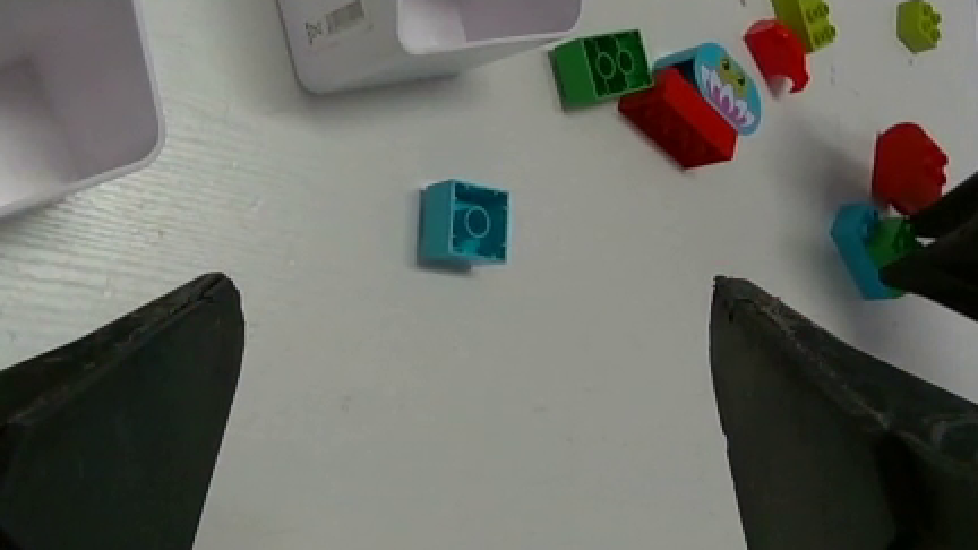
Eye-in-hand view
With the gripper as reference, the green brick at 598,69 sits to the right.
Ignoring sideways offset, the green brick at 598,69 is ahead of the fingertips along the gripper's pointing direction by 0.253 metres.
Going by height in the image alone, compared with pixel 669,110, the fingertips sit lower.
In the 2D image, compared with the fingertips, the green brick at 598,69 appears higher.
